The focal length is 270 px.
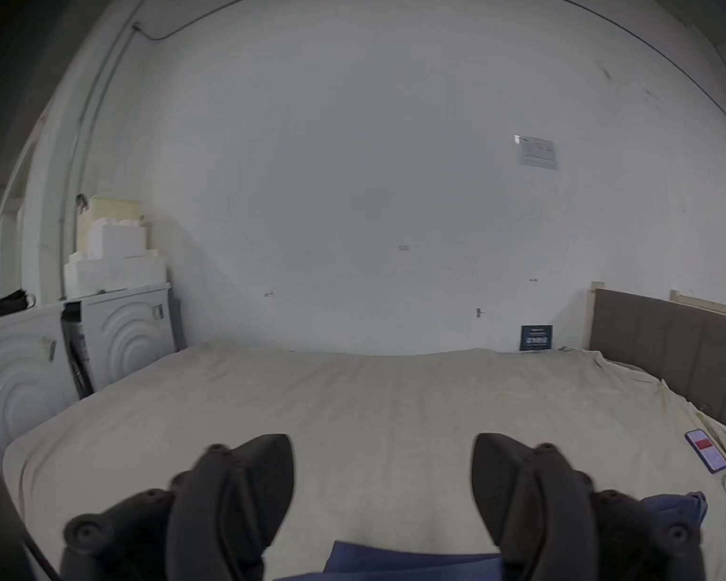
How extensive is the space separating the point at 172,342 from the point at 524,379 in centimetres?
165.1

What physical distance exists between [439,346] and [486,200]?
0.692 meters

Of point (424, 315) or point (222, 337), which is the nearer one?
point (424, 315)

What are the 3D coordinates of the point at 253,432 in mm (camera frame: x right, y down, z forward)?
(-260, 320, 528)

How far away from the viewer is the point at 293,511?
1.032 ft

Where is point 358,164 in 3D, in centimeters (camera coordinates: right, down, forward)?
(-2.8, -57.6, 114.0)

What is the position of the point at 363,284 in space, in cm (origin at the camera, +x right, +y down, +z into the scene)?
(0.0, -2.6, 118.1)

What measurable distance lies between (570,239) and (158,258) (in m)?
2.104

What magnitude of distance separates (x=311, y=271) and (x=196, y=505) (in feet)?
3.901

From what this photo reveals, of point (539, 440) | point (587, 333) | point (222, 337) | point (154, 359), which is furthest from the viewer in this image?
point (222, 337)

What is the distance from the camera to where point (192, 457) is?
1.355ft

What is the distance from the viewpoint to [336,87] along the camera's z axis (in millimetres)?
1114

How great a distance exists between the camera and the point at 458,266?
1.115 metres

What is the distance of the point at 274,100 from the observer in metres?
1.164

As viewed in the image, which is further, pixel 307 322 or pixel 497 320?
pixel 307 322

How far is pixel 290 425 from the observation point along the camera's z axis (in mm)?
567

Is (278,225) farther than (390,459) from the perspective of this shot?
Yes

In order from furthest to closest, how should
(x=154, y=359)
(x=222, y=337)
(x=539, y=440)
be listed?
1. (x=222, y=337)
2. (x=154, y=359)
3. (x=539, y=440)

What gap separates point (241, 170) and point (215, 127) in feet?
1.302

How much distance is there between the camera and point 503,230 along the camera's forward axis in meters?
1.070

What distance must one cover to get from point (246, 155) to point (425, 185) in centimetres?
91.6

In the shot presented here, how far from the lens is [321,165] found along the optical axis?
1165mm

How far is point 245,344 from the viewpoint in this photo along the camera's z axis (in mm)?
1293
